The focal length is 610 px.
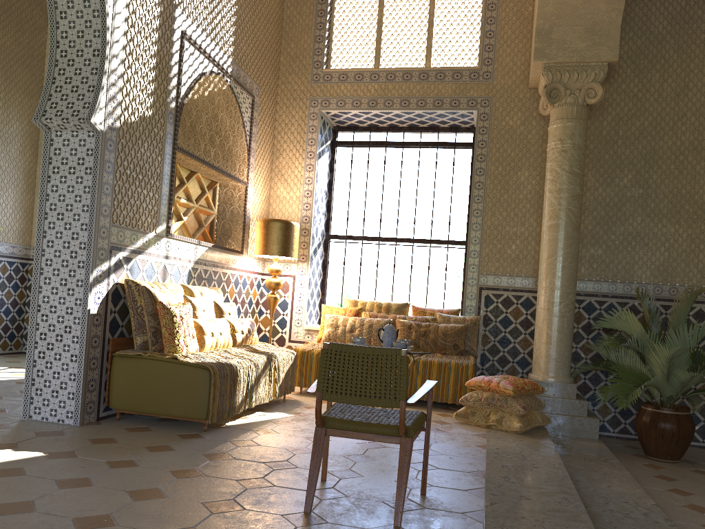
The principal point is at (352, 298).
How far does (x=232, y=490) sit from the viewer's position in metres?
4.67

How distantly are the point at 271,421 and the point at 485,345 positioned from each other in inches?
175

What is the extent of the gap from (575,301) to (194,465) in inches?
254

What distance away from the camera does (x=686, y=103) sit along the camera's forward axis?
9.76 m

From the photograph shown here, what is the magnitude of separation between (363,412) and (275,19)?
867 cm

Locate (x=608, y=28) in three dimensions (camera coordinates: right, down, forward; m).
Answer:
(3.78, -3.99, 9.00)

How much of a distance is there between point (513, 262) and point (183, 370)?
6.04 meters

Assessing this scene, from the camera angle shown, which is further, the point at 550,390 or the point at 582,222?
the point at 582,222

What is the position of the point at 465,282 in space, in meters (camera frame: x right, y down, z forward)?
(1.94, -0.28, 10.46)

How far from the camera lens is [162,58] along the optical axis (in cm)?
749

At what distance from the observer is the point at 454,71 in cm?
1060

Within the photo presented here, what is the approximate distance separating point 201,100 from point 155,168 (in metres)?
1.55

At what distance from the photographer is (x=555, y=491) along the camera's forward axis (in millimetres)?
5293

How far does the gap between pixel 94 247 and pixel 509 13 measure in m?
7.99

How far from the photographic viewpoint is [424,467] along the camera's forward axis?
4.89 meters

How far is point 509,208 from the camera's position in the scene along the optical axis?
10.3 m

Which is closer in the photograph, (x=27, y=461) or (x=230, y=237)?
(x=27, y=461)

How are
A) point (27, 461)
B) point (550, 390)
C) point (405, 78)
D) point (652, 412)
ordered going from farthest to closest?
point (405, 78) → point (550, 390) → point (652, 412) → point (27, 461)

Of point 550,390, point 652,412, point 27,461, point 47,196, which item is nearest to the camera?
point 27,461

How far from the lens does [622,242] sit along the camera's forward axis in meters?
9.93

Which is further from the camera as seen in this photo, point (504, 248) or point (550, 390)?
point (504, 248)

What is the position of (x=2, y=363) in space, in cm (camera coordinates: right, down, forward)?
(-616, 114, 1073)

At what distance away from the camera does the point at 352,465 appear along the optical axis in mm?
5632
